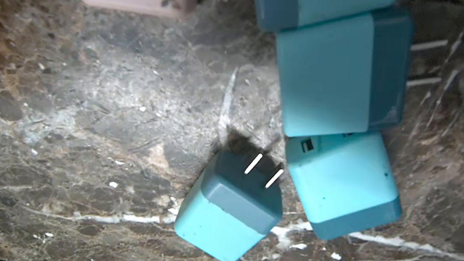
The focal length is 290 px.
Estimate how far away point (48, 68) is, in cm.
14.4
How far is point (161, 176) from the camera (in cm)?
16.7
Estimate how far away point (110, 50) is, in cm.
13.6
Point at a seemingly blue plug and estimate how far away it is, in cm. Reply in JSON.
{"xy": [339, 168], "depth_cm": 12.3}
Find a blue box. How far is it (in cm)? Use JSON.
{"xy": [344, 60], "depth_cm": 10.1}
